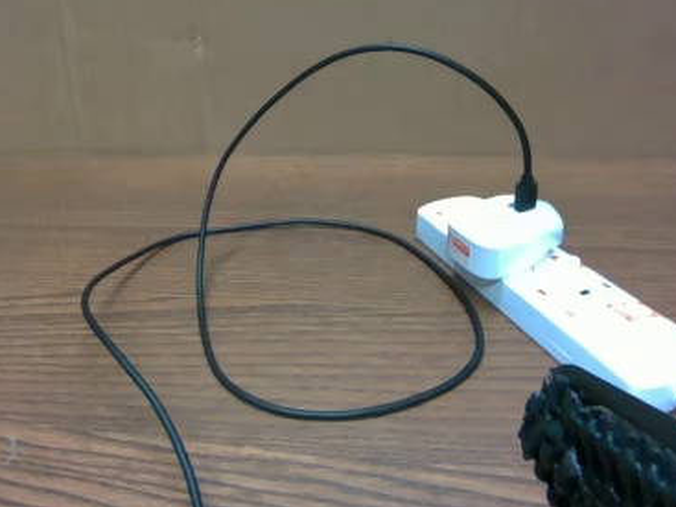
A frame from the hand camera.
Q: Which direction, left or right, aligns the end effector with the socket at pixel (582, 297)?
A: right
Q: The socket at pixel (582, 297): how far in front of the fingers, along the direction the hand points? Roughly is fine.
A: roughly 22 centimetres
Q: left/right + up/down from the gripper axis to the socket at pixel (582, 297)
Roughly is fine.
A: 19 centimetres to the right, 14 centimetres down
